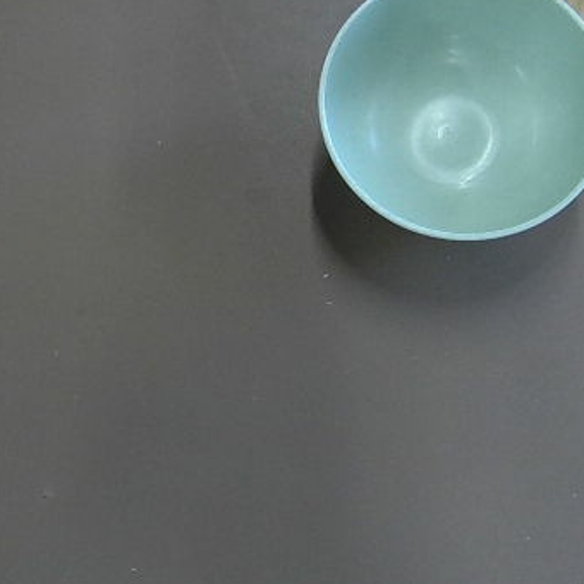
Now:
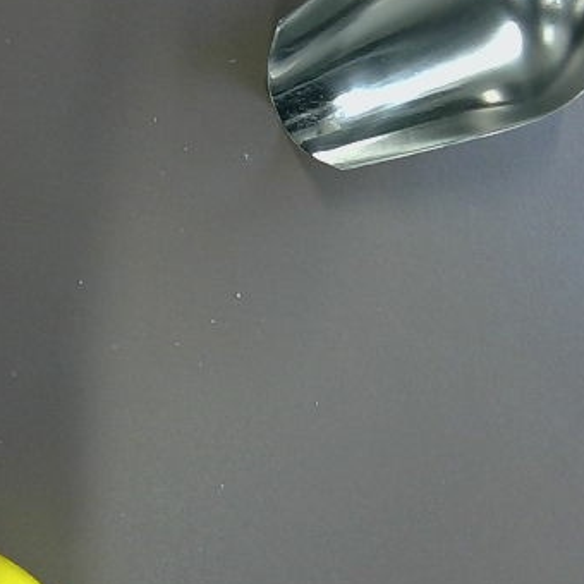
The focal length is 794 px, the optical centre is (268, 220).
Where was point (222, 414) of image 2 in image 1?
out of view
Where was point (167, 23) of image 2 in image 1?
out of view
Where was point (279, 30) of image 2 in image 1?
out of view
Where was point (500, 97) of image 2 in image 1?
out of view
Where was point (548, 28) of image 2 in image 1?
out of view
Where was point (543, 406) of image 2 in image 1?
out of view
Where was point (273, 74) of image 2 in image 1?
out of view
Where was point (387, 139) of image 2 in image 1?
out of view
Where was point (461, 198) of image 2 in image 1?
out of view
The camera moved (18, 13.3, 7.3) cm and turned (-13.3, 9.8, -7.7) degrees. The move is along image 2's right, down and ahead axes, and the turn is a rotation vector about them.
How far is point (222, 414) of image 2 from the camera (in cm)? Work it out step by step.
Same point in image 1: out of view, so can't triangulate
Depth: about 36.0 cm
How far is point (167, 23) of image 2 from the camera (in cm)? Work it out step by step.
Same point in image 1: out of view, so can't triangulate
Depth: about 35.4 cm
